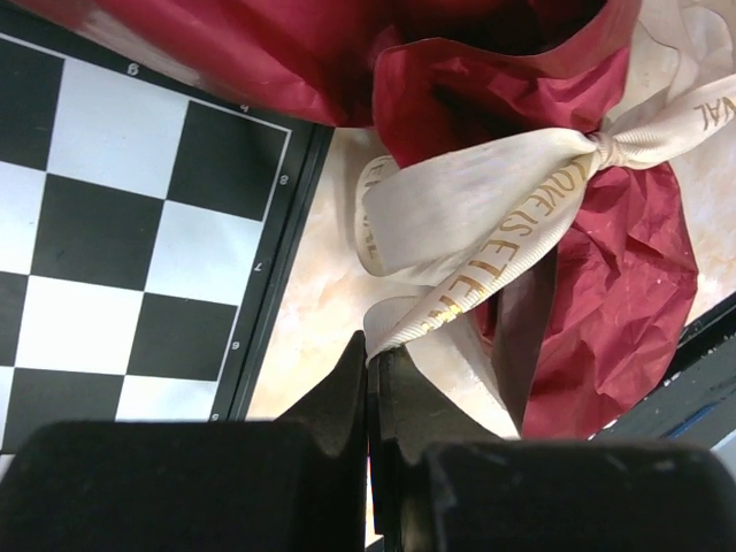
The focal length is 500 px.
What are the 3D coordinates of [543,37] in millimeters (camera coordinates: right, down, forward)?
(49, -66, 136)

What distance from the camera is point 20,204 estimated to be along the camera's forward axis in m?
0.157

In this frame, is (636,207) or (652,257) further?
(652,257)

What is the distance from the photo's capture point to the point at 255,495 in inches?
1.24

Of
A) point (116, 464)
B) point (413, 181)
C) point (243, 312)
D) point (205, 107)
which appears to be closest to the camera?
point (116, 464)

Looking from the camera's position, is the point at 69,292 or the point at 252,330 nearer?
the point at 69,292

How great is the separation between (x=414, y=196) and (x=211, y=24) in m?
0.062

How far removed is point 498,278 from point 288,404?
158 mm

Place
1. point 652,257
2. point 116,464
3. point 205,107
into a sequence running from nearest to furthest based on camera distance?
point 116,464 < point 205,107 < point 652,257

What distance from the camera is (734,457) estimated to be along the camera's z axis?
466 mm

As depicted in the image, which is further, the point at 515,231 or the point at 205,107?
the point at 205,107

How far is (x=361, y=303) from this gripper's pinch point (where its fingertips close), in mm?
97

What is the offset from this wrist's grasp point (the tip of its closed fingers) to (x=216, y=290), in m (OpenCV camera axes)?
(-0.061, -0.014, 0.044)

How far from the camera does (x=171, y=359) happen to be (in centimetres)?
19.6

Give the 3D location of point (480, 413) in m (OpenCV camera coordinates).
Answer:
(0.070, 0.086, 0.311)

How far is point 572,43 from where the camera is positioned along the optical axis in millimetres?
127

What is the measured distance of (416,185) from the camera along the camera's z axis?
0.127m

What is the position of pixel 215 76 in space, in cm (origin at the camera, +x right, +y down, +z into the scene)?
(-3.8, -5.0, 12.5)

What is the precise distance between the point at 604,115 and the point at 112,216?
165mm

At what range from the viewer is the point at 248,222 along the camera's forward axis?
0.188m

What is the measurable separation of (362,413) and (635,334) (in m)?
0.206

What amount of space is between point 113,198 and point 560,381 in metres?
0.191

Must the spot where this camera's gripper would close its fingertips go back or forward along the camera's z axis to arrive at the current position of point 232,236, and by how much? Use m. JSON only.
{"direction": "forward", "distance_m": 0.039}

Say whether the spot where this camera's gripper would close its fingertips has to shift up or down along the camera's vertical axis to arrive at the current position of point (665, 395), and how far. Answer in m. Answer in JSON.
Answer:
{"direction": "down", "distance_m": 0.074}

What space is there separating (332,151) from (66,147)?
0.317ft

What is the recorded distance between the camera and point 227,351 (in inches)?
8.06

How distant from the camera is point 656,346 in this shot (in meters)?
0.258
